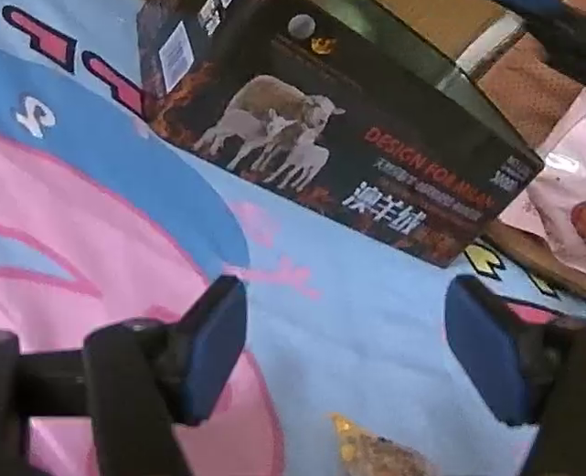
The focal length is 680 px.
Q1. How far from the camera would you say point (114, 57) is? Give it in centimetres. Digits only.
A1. 29.0

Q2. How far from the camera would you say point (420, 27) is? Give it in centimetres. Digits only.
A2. 48.3

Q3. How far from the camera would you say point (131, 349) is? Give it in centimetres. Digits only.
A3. 9.5

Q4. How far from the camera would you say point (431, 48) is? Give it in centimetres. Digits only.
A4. 41.6

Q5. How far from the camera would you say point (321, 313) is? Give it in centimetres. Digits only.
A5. 26.2

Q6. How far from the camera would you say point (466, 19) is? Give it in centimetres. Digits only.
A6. 48.5

